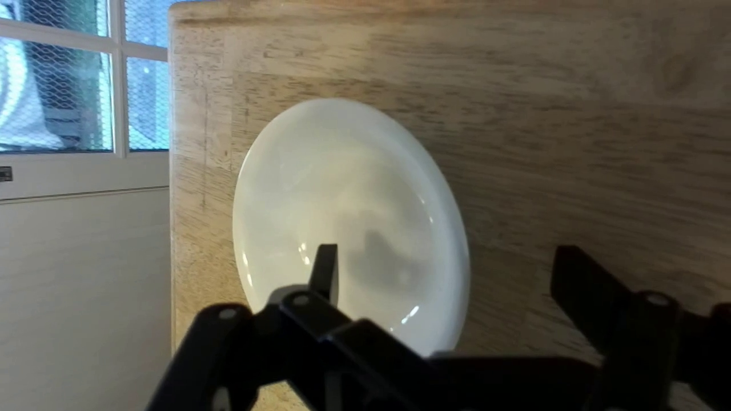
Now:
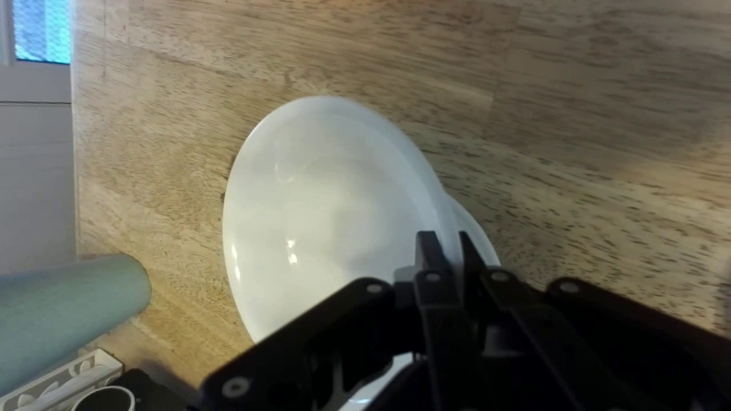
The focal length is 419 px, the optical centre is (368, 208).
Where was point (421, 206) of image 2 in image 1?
moved
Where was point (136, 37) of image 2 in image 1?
[239, 163]
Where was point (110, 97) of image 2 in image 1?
[209, 227]
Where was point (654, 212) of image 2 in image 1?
out of view
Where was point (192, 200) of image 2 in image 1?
hidden
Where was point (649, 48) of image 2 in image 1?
out of view
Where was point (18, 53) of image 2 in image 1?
[131, 143]
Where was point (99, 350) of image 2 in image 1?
out of view
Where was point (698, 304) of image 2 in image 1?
out of view
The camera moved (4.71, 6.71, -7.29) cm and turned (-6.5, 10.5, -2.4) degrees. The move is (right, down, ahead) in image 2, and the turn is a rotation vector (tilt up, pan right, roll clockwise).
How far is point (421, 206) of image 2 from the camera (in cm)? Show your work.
Match in image 1: it moved, so can't triangulate
Depth by eye ≈ 17.4 cm
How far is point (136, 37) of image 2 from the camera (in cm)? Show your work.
Match in image 1: (239, 163)
Lens distortion: small
Corrected for the turn = (239, 163) rotated by (6.5, -10.5, 2.4) degrees = (148, 101)
Disparity in y = 101 - 37 = 64 px
Pixels from centre = 101 - 208 = -107 px
Depth = (focal length * move down - pixels from centre * move ahead) / disparity = (419 * 6.71 - (-107) * (-7.29)) / 64 = (2811.49 - 780.03) / 64 = 2031.46 / 64 = 31.7 cm
